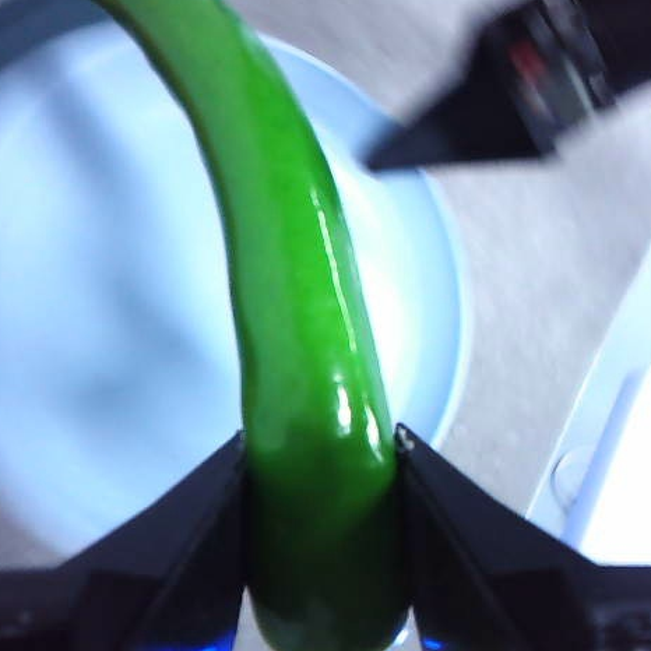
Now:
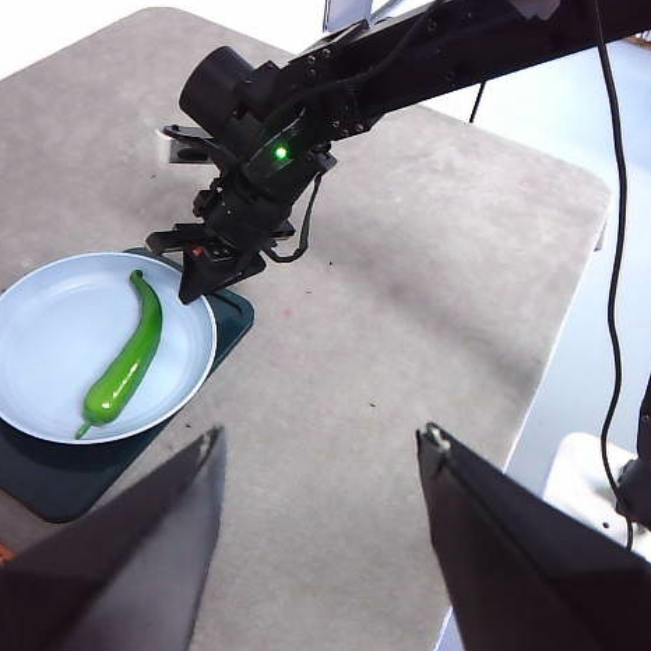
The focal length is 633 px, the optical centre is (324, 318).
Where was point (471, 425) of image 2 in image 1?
[547, 333]
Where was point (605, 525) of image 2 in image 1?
out of view
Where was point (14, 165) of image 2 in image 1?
out of view
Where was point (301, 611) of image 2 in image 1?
hidden
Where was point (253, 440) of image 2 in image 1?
hidden
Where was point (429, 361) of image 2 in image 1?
[504, 231]
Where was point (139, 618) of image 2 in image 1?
on the gripper
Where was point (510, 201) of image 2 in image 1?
hidden
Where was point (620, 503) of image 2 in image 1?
out of view
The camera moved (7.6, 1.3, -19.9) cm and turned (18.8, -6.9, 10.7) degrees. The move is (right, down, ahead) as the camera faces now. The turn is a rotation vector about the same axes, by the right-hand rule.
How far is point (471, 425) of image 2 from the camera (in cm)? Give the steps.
In image 1: (547, 333)
Lens distortion: small
Without the rotation = (547, 333) rotated by (-18.8, 6.9, -10.7) degrees = (672, 500)
Parallax in x = 672 - 471 = 201 px
Pixels from centre = 672 - 324 = 348 px
Depth = (focal length * move right - pixels from centre * move ahead) / parallax = (633 * 7.6 - 348 * (-19.9)) / 201 = (4810.8 - (-6925.2)) / 201 = 11736 / 201 = 58.4 cm
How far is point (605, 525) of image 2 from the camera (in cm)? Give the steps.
In image 1: out of view, so can't triangulate
Depth ≈ 53.0 cm
